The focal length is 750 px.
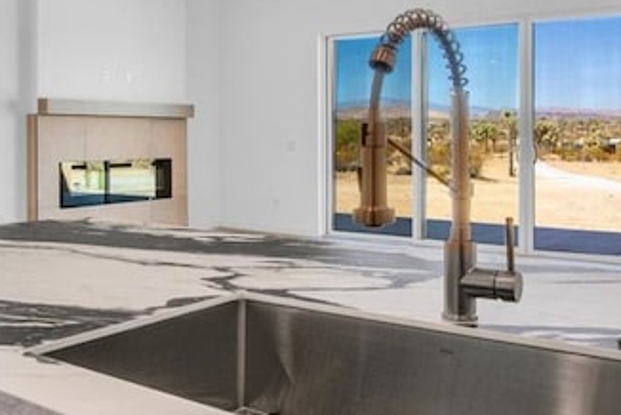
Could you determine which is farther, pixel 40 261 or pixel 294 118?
pixel 294 118

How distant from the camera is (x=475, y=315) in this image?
1.16m

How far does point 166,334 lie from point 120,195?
6.32 m

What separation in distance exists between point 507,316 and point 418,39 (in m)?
6.00

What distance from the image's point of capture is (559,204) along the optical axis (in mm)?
6310

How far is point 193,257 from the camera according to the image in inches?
67.8

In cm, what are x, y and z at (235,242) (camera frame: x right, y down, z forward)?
(-20, 9, 196)

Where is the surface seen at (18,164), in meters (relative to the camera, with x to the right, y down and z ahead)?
(-2.62, -0.39, 6.68)

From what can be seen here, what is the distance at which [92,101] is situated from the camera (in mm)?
6827

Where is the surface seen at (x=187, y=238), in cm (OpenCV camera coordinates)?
(-33, 8, 201)

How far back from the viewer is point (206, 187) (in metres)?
8.11

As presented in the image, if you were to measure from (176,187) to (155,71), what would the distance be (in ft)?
3.97

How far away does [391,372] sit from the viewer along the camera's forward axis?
1.19 m

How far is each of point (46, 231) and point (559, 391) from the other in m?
1.58

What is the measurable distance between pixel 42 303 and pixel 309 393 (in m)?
0.47

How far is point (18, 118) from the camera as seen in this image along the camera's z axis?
667 cm

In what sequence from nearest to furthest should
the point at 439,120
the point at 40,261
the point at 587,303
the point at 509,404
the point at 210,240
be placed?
the point at 509,404
the point at 587,303
the point at 40,261
the point at 210,240
the point at 439,120

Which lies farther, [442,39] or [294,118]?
[294,118]

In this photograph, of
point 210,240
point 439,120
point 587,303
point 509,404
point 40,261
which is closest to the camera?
point 509,404

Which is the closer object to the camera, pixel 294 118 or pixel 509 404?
pixel 509 404

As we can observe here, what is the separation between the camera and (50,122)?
6672 mm

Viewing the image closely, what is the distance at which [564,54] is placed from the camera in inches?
242

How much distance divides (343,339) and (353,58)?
639cm
